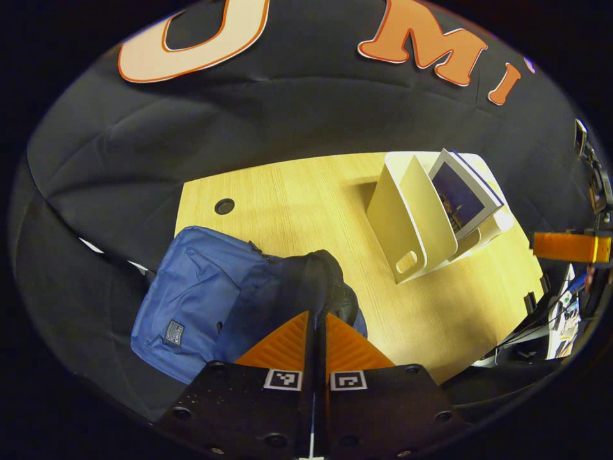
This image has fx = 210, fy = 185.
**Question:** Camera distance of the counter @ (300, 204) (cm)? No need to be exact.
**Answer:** Maybe 54 cm.

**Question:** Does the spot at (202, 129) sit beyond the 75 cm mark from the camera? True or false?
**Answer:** false

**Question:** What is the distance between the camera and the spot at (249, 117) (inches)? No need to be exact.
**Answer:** Close to 16 in.

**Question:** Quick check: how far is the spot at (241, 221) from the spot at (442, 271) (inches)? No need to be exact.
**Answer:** Roughly 21 in in a straight line.

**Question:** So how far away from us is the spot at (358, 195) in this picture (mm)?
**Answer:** I'd estimate 556 mm.

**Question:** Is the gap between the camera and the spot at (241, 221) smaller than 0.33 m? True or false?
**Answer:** false

